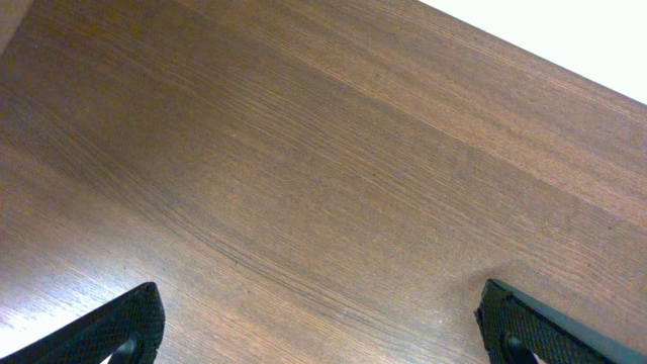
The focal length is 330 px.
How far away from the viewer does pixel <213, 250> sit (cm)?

41.9 cm

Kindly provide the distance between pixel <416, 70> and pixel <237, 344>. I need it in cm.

42.0 cm

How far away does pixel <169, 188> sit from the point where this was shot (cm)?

43.0 cm

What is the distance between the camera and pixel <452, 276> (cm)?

40.6 cm

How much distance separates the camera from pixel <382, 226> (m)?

0.415 m

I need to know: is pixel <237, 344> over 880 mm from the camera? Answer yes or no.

no

